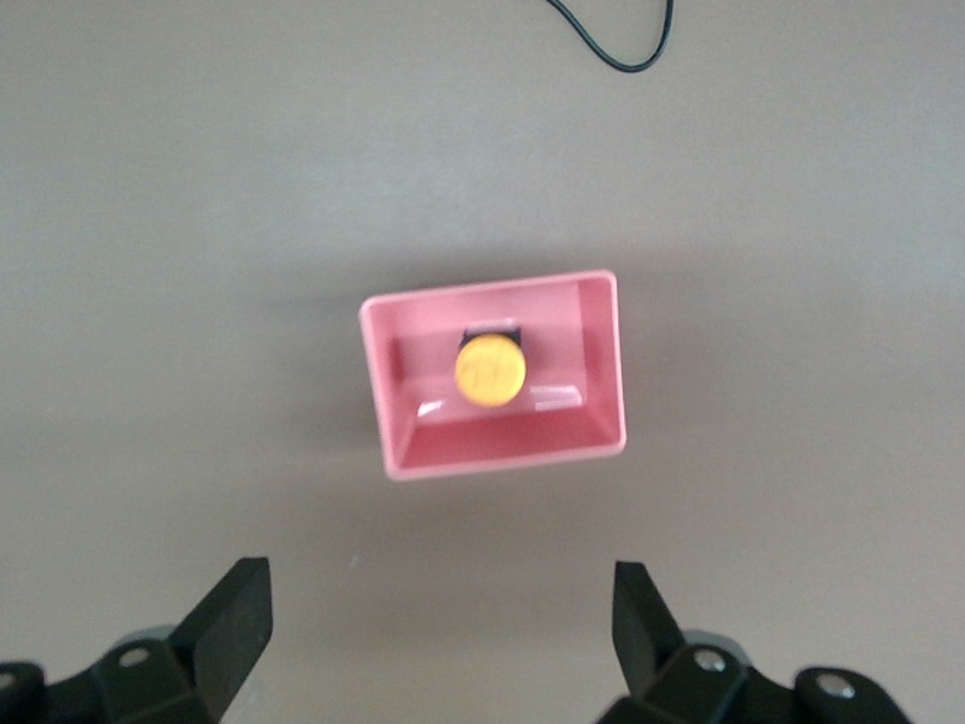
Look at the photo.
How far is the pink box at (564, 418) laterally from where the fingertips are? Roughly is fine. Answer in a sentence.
It comes to 7 centimetres right.
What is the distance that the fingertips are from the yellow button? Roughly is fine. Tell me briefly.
Around 17 centimetres to the yellow button.
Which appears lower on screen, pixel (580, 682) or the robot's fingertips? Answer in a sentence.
In the photo, pixel (580, 682) appears lower than the robot's fingertips.
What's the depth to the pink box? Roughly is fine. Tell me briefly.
Looks like 40 centimetres.
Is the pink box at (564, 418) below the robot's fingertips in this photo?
No.
